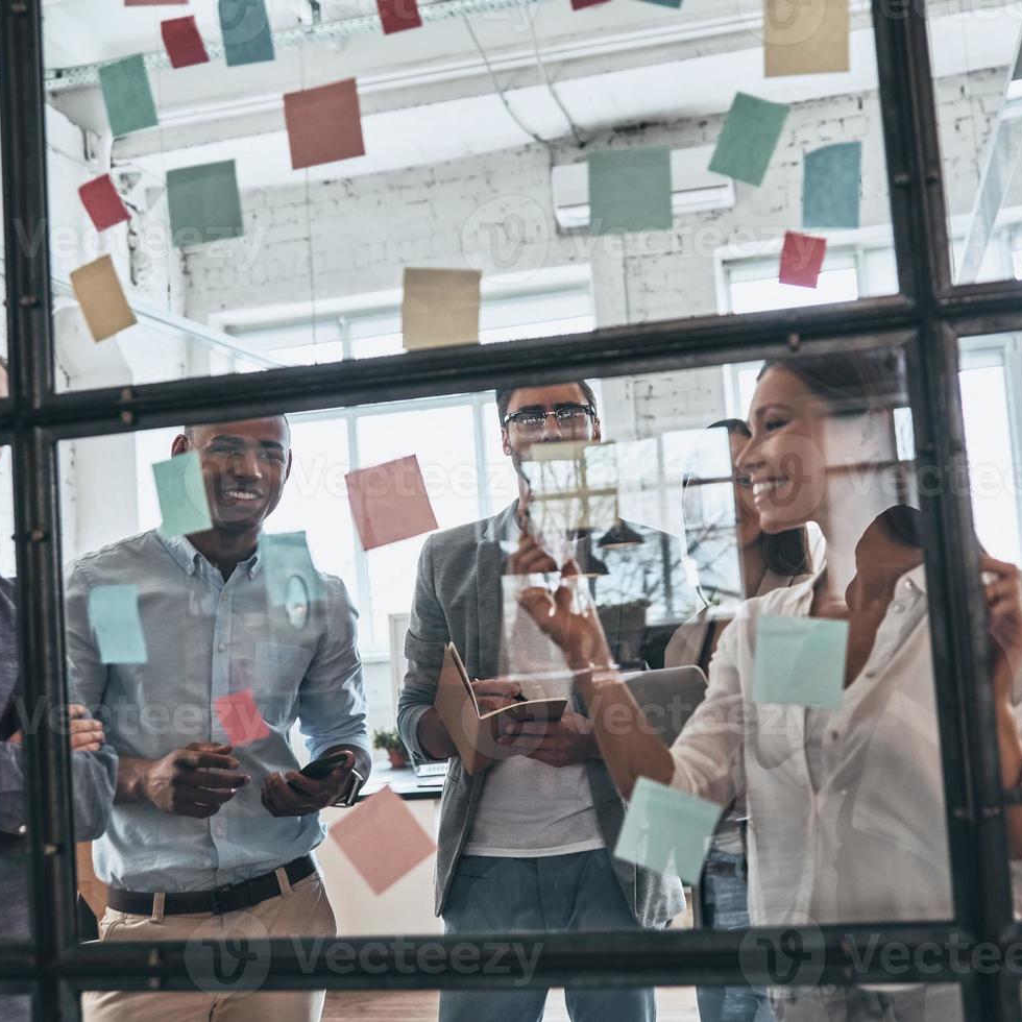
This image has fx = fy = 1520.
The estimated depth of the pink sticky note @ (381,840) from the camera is 1.59 m.
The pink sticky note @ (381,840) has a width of 0.08 m.
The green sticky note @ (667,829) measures 0.08 m across.
